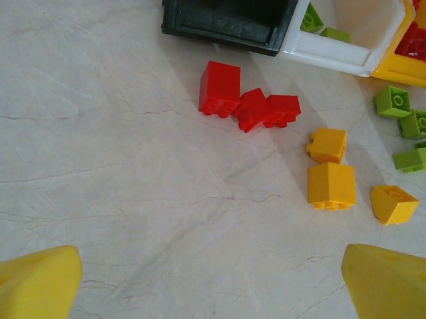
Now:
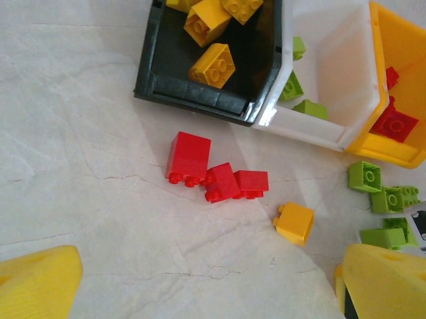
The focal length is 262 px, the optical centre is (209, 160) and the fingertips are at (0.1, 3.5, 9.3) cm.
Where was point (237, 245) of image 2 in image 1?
[274, 171]
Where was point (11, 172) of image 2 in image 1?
[58, 111]
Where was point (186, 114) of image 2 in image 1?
[211, 51]
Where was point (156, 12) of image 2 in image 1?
out of view
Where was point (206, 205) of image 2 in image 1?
[240, 134]
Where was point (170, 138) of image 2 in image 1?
[199, 73]
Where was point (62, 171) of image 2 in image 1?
[104, 108]
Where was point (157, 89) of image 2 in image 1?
[184, 22]
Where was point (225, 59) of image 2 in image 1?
out of view
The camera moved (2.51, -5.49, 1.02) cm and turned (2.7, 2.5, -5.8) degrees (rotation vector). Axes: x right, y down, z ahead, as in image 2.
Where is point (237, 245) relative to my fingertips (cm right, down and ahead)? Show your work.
In image 1: (274, 171)
Lens distortion: small
Corrected for the turn = (274, 171) rotated by (-2.7, -2.5, 5.8) degrees = (260, 189)
Parallax in y = 189 − 245 = -56 px
Pixels from centre = 189 − 160 = 29 px
Depth = (focal length × move down − pixels from centre × move ahead) / parallax = (262 × (-5.49) − 29 × 1.02) / (-56) = (-1438.38 − 29.58) / (-56) = -1467.96 / (-56) = 26.2 cm
Right of the camera = (x − centre x) × depth / focal length = (237 − 209) × 26.2 / 262 = 2.8 cm
Down from the camera = (y − centre y) × depth / focal length = (245 − 160) × 26.2 / 262 = 8.5 cm
From the fingertips = (right, down, depth) − fingertips = (2.8, 8.5, 26.2) − (0.1, 3.5, 9.3) = (2.7, 5.0, 16.9) cm
Between the fingers? no
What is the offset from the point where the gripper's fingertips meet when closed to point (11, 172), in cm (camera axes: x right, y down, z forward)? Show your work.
In image 1: (58, 111)
Lens distortion: small
Corrected for the turn = (58, 111) rotated by (-2.7, -2.5, 5.8) degrees = (49, 107)
Parallax in y = 107 − 172 = -65 px
Pixels from centre = 107 − 160 = -53 px
Depth = (focal length × move down − pixels from centre × move ahead) / parallax = (262 × (-5.49) − (-53) × 1.02) / (-65) = (-1438.38 − (-54.06)) / (-65) = -1384.32 / (-65) = 21.3 cm
Right of the camera = (x − centre x) × depth / focal length = (11 − 209) × 21.3 / 262 = -16.1 cm
Down from the camera = (y − centre y) × depth / focal length = (172 − 160) × 21.3 / 262 = 1.0 cm
From the fingertips = (right, down, depth) − fingertips = (-16.1, 1.0, 21.3) − (0.1, 3.5, 9.3) = (-16.2, -2.5, 12.0) cm
Between the fingers? no
